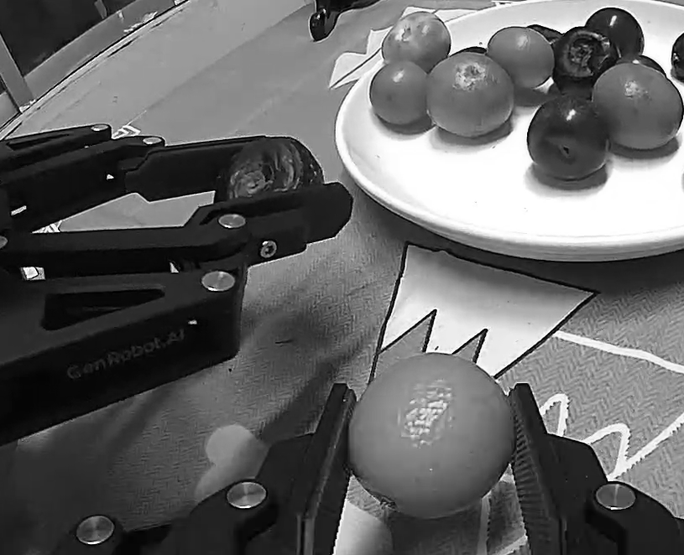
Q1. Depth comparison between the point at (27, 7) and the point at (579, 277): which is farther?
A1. That would be the point at (27, 7).

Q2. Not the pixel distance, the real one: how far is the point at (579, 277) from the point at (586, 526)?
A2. Looks like 13.9 centimetres.

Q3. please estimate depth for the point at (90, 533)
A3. Approximately 7.0 centimetres.

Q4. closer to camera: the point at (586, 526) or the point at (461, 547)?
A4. The point at (586, 526) is closest.

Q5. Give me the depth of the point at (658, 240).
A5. Around 14.5 centimetres.

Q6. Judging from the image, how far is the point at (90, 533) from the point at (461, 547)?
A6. That's roughly 10.9 centimetres.

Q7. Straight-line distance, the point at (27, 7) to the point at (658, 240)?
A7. About 150.4 centimetres apart.

